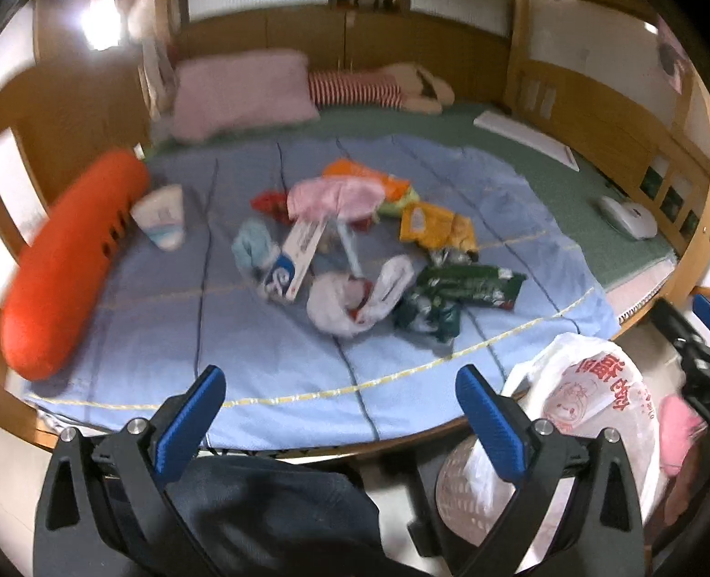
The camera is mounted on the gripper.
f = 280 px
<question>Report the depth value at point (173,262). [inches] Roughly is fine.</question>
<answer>Around 14 inches.</answer>
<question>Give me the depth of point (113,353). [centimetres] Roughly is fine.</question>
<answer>I'd estimate 25 centimetres.</answer>
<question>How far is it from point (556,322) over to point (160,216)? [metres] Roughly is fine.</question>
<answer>About 0.59 metres, straight-line.</answer>
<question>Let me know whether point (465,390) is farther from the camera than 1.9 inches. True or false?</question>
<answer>True.</answer>
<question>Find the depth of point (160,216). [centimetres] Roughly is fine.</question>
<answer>34 centimetres, roughly.</answer>
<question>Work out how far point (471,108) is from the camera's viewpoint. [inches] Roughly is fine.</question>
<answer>Depth: 46 inches.</answer>
